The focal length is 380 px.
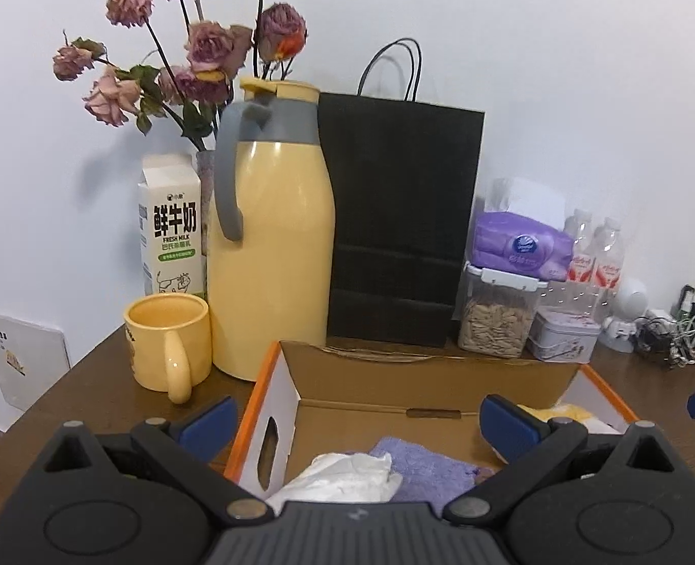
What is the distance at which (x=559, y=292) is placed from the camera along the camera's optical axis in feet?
1.83

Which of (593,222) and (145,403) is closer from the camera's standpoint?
(145,403)

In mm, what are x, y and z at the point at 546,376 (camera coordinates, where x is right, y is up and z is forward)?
(212, -98, 355)

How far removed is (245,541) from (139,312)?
0.39 m

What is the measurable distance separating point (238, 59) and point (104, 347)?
0.39 m

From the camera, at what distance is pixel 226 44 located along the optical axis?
33.6 cm

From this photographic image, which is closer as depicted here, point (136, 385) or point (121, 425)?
point (121, 425)

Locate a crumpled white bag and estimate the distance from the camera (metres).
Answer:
(347, 479), 0.216 metres

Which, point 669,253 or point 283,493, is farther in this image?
point 669,253

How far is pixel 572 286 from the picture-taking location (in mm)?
550

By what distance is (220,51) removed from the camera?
0.34 metres

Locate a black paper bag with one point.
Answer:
[398, 219]

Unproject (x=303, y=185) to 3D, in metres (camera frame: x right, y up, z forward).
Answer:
(-0.043, 0.093, 0.357)

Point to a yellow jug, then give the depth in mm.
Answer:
[271, 249], 355 mm

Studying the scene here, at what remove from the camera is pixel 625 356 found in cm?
53.9

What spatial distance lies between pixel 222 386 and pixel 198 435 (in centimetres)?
30.1

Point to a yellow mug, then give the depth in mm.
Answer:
[166,341], 323 mm

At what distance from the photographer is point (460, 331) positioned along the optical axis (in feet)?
1.72

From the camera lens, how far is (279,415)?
29.6 cm

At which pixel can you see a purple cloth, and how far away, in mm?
(429, 468), 274 mm

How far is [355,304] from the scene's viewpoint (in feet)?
1.71

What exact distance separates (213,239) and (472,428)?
1.060 feet

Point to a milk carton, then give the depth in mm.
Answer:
(171, 229), 440 mm
